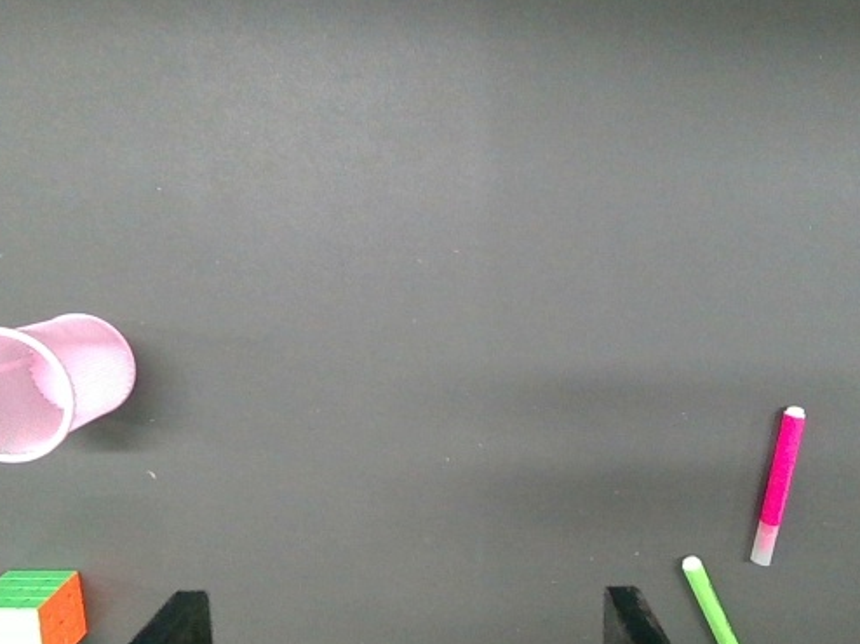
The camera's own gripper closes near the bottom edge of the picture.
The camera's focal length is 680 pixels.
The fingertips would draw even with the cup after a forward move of 32.1 cm.
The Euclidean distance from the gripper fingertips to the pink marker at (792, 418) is 44.8 cm.
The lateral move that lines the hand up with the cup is 30.5 cm to the left.
